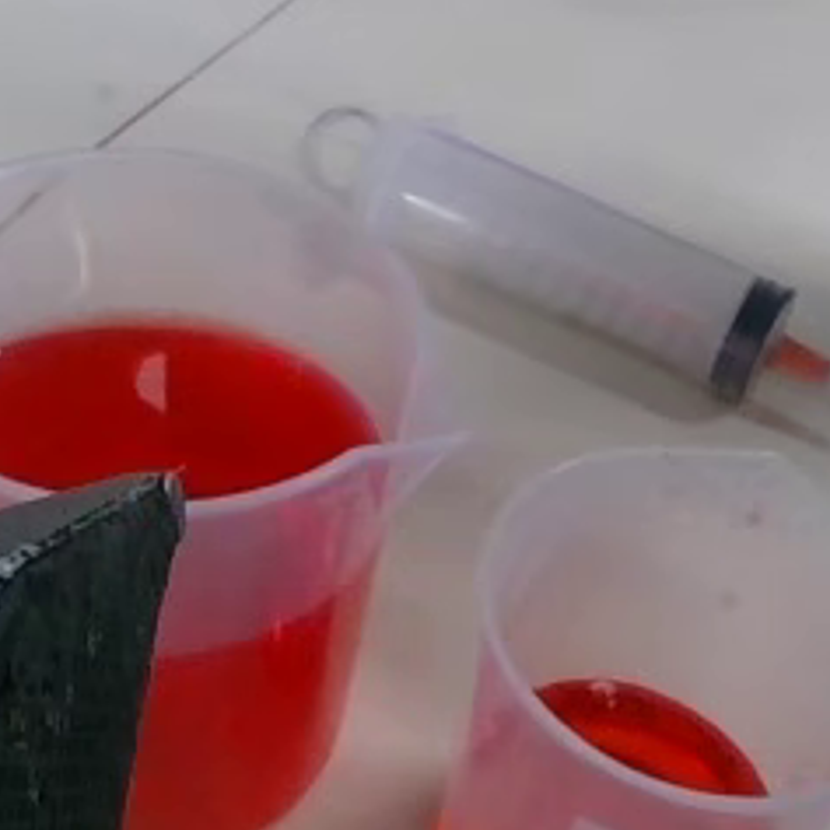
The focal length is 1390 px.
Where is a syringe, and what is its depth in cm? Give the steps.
Pixel: (446, 204)
Endpoints: (571, 320), (620, 212)
Size in the image = sqrt((620 - 571)^2 + (320 - 212)^2) = 119 px
Physical size: about 3.5 cm
Depth = focal length * physical size / size in the image = 1390 * 3.5 / 119 = 40.9 cm
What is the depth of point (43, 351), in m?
0.262
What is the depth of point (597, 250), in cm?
40.2
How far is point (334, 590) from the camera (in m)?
0.240
